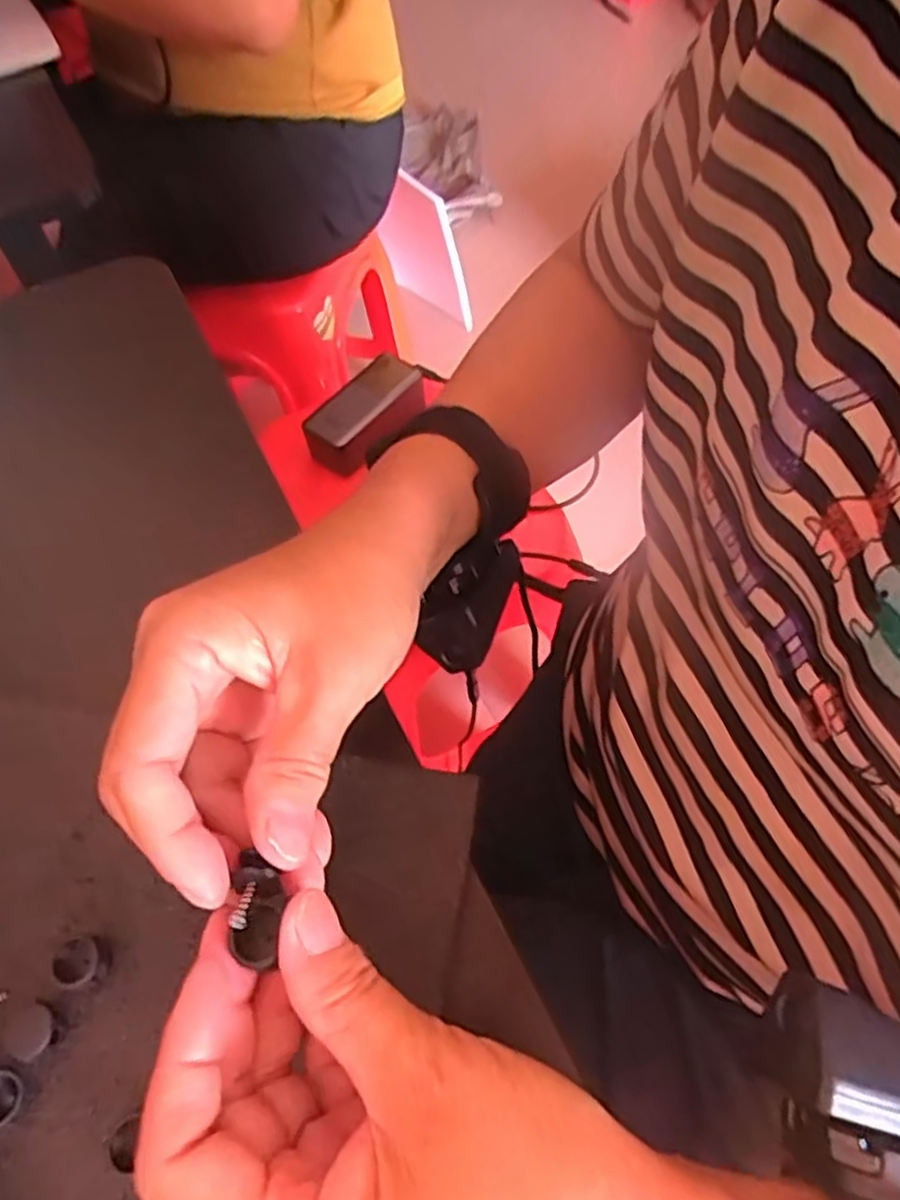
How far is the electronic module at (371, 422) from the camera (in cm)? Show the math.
Opposite edges: (316, 461), (417, 367)
Real size ≈ 13.8 cm
Size in the image = √((417 − 316)² + (461 − 367)²) = 138 px
Focal length ≈ 740 px
Distance = focal length × real size ÷ size in the image = 740 × 13.8 ÷ 138 = 74.0 cm
